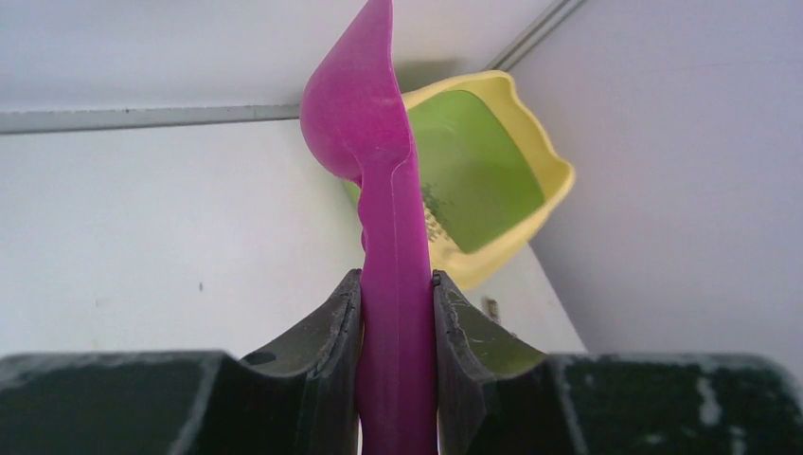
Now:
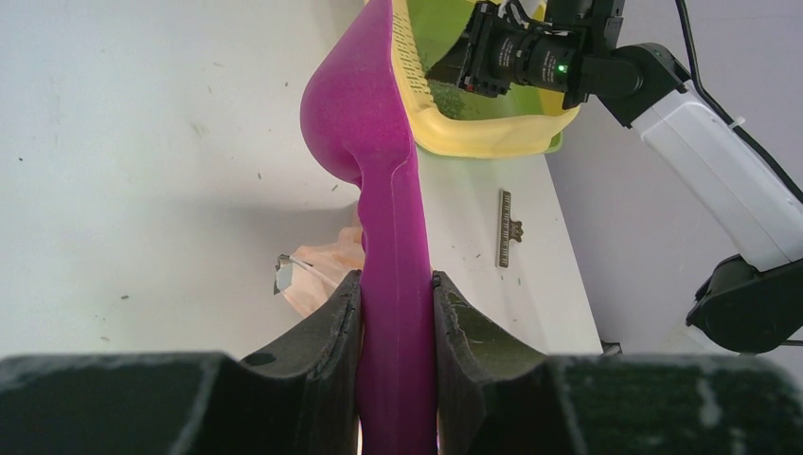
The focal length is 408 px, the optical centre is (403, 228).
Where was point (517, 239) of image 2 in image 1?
hidden
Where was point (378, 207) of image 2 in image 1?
moved
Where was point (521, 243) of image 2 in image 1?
hidden
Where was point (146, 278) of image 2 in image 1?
out of view
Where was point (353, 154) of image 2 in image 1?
moved
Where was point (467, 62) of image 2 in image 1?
hidden
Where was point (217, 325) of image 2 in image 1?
out of view
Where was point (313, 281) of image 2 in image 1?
out of view
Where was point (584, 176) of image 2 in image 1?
[569, 242]
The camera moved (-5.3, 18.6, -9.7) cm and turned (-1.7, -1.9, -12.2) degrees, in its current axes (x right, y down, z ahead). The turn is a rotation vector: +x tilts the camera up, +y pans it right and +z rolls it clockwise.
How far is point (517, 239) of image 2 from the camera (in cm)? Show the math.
Same point in image 1: hidden, so can't triangulate
Estimated depth: about 71.3 cm
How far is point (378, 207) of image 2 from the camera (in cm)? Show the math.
Same point in image 1: it moved, so can't triangulate
Estimated depth: about 13.9 cm
